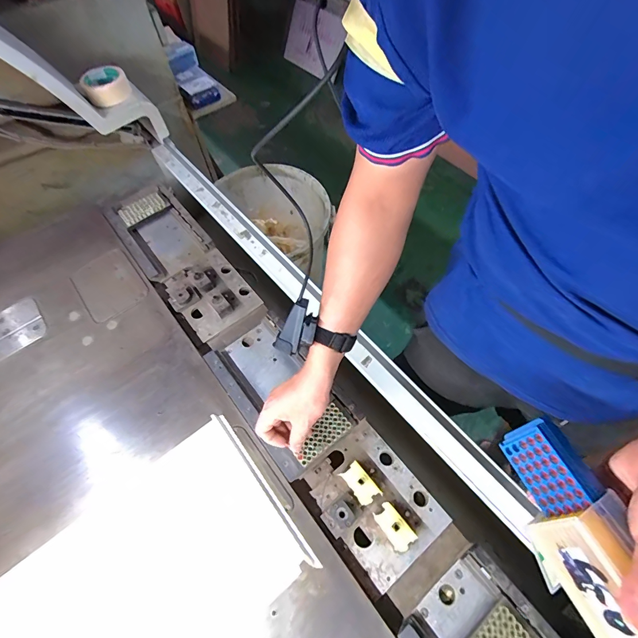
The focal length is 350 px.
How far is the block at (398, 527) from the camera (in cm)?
51.6
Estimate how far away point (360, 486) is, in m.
0.531
